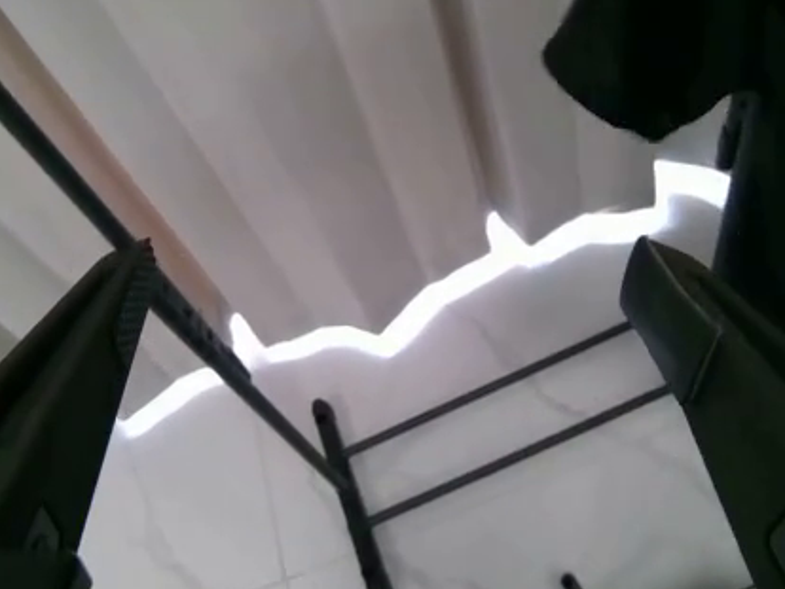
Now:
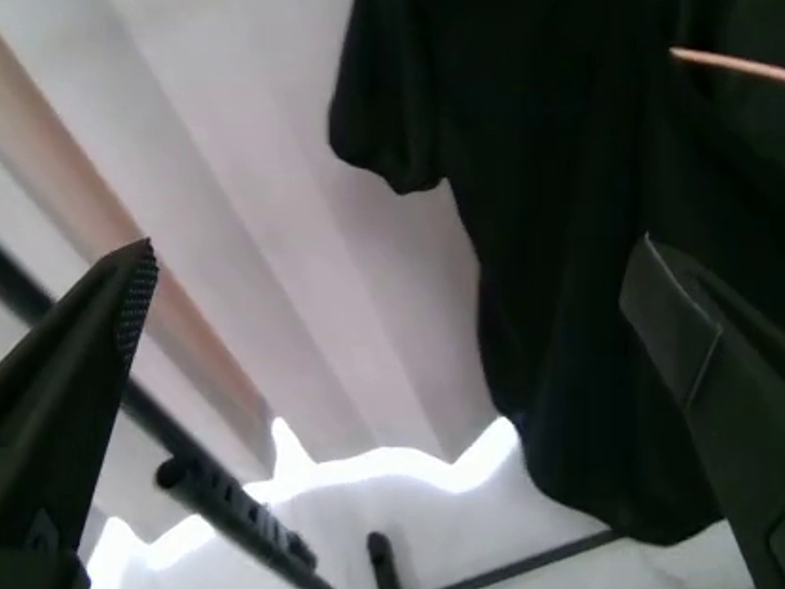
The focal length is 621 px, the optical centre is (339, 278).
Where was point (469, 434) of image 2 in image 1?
[396, 307]
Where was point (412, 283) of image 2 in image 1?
[331, 170]
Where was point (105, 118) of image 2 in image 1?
[53, 25]
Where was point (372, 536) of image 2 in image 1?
[316, 403]
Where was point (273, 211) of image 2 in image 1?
[205, 106]
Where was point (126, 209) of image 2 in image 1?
[77, 109]
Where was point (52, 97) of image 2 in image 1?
[6, 7]
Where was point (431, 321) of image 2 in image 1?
[352, 206]
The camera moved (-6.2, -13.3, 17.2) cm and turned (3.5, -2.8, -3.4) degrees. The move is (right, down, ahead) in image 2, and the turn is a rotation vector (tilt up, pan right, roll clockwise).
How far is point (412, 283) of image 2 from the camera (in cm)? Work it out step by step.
Same point in image 1: (331, 170)
Lens distortion: small
With the camera's turn undone = (331, 170) rotated by (-3.5, 2.8, 3.4) degrees = (367, 209)
Parallax in y = 209 - 283 = -74 px
Pixels from centre = 209 - 278 = -69 px
Depth = (focal length * move down - pixels from centre * move ahead) / parallax = (621 * (-13.3) - (-69) * 17.2) / (-74) = (-8259.3 - (-1186.8)) / (-74) = -7072.5 / (-74) = 95.6 cm
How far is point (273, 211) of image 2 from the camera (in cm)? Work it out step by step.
Same point in image 1: (205, 106)
Lens distortion: small
With the camera's turn undone = (205, 106) rotated by (-3.5, 2.8, 3.4) degrees = (247, 141)
Parallax in y = 141 - 211 = -70 px
Pixels from centre = 141 - 278 = -137 px
Depth = (focal length * move down - pixels from centre * move ahead) / parallax = (621 * (-13.3) - (-137) * 17.2) / (-70) = (-8259.3 - (-2356.4)) / (-70) = -5902.9 / (-70) = 84.3 cm
